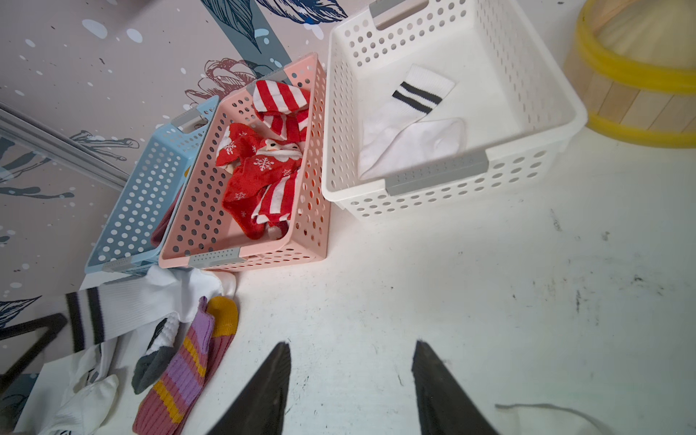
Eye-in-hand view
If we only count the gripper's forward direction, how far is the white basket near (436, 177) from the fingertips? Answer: 5.0 in
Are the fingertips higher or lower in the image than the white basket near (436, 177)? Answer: lower
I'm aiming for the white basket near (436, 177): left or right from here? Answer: right
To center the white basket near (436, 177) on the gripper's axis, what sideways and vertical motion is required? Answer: right 2.7 in and up 1.0 in
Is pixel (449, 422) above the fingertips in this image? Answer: no
